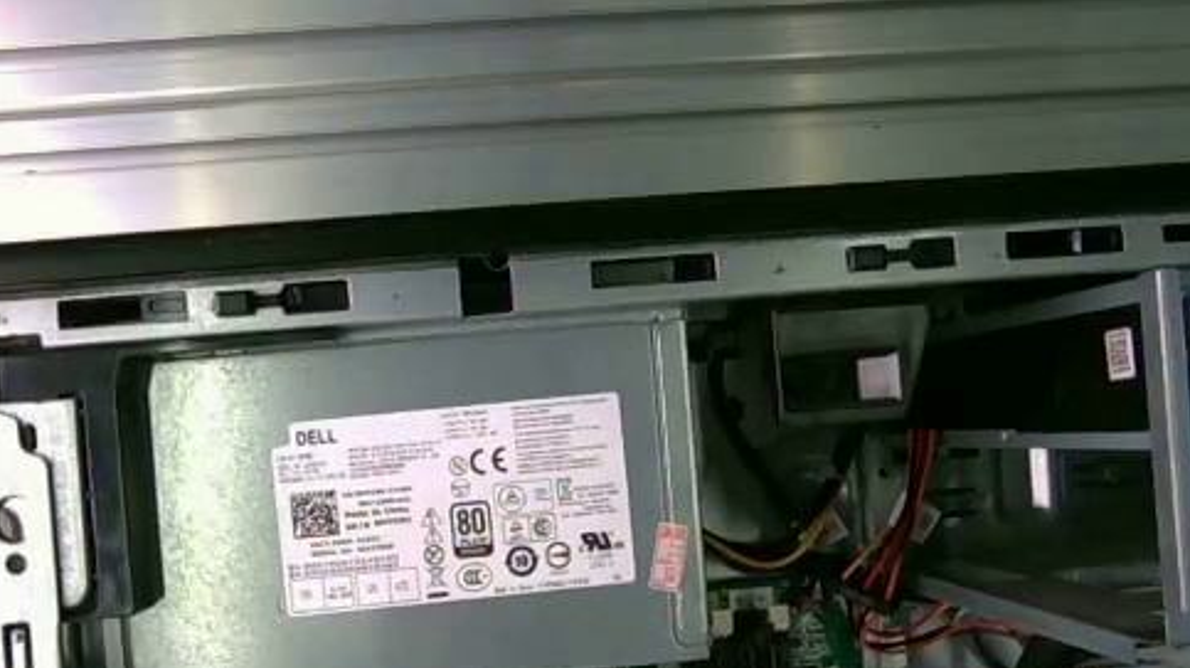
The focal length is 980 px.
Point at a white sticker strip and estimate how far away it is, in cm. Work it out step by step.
Location: (476, 501)
Opposite edges: (280, 521), (628, 486)
Apparent span = √((628 − 280)² + (521 − 486)²) = 350 px
Physical span ≈ 7.7 cm
Depth = focal length × physical span ÷ apparent span = 980 × 7.7 ÷ 350 = 21.6 cm
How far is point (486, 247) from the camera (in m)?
0.206
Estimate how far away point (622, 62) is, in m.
0.372
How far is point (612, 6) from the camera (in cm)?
37.1
